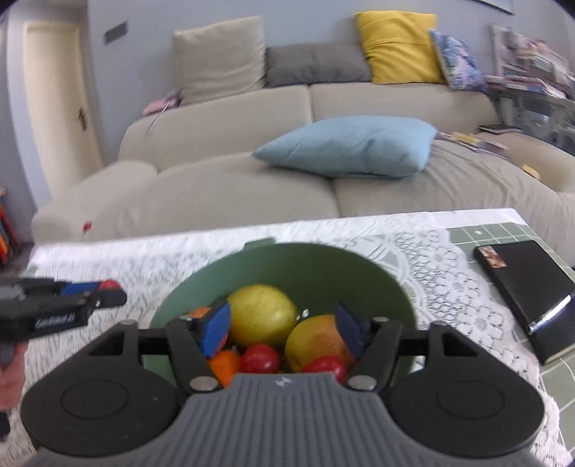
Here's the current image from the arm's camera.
camera to the surface at (265, 161) distance pls
No need to be exact. -> 71 centimeters.
I'm wondering how far the round green plastic bowl seen at (359, 266) is from the surface at (465, 99). No need to be exact. -> It comes to 129 centimeters.
For this image, determine the depth of the round green plastic bowl seen at (359, 266). No need to be exact. -> It's about 22 centimeters away.
the depth at the surface at (470, 319)? No need to be exact. -> Maybe 23 centimeters.
Checking: how far is the surface at (74, 343) from my camera right now? No need to be exact. -> Close to 27 centimeters.
What depth would a depth sensor at the camera report for the surface at (263, 137)? No need to be exact. -> Somewhere near 108 centimeters.
The surface at (262, 44): less than 60 centimeters from camera? Answer yes or no. -> No
